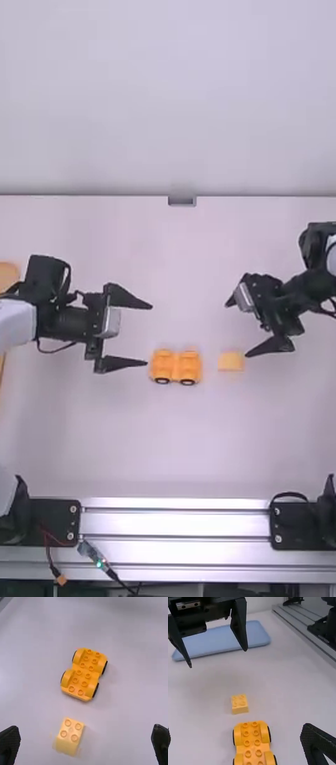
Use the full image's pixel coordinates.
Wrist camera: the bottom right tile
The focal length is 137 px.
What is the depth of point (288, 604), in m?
0.732
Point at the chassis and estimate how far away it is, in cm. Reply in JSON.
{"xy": [254, 744], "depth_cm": 21.1}
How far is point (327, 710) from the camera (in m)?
0.260
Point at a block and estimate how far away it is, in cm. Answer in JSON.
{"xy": [239, 703], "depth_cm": 28.3}
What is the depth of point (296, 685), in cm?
32.1
